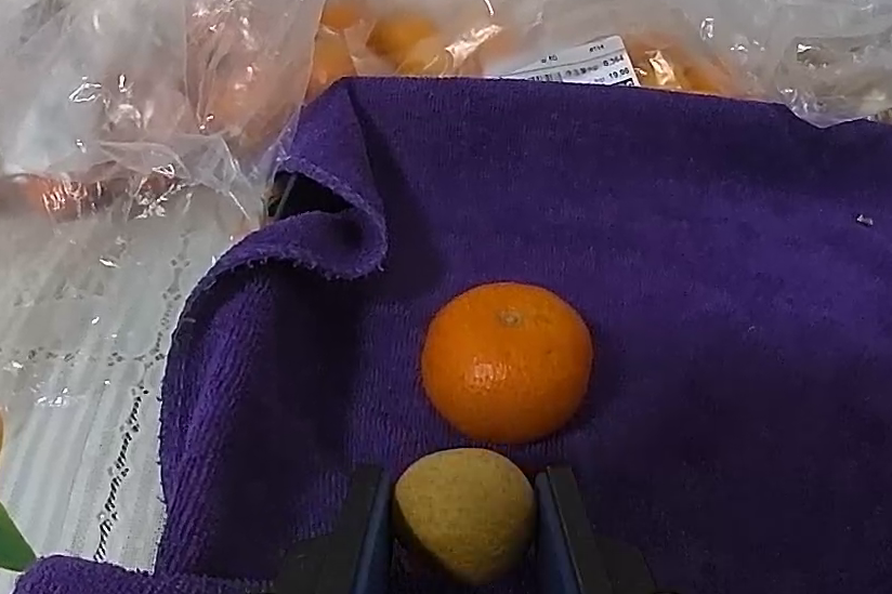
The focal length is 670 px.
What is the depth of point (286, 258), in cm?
15.2
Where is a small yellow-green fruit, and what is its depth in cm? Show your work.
Pixel: (464, 509)
Edge pixels: (410, 465), (523, 550)
Size in pixels = sqrt((523 - 410)^2 + (550 - 465)^2) = 141 px
Physical size ≈ 2.4 cm
Depth = focal length * physical size / size in pixels = 670 * 2.4 / 141 = 11.4 cm
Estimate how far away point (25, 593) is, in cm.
9.5
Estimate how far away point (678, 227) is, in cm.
21.9
